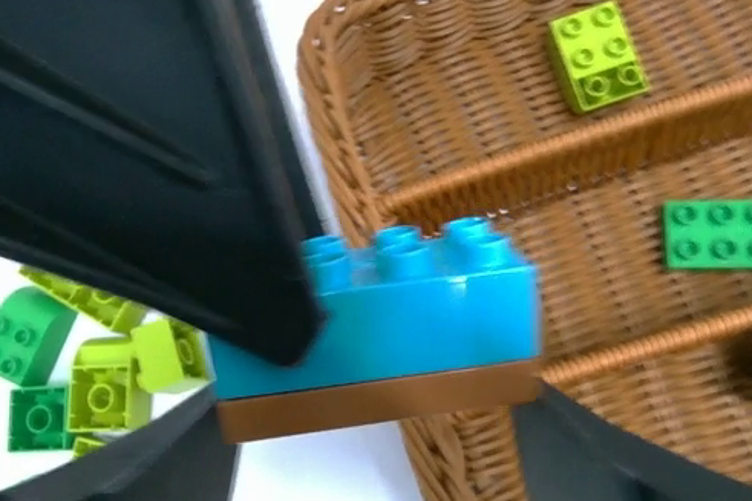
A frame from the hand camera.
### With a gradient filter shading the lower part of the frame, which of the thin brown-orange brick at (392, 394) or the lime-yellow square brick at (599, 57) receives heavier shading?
the thin brown-orange brick

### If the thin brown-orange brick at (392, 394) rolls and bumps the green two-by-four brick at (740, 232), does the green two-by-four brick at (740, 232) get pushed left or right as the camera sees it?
right

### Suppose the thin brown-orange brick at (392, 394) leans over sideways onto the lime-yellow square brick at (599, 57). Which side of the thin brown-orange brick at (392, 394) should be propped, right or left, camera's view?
right

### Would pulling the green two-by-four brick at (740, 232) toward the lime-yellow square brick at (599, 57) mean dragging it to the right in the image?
no

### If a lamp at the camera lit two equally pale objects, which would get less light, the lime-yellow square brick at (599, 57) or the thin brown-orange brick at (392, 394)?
the lime-yellow square brick

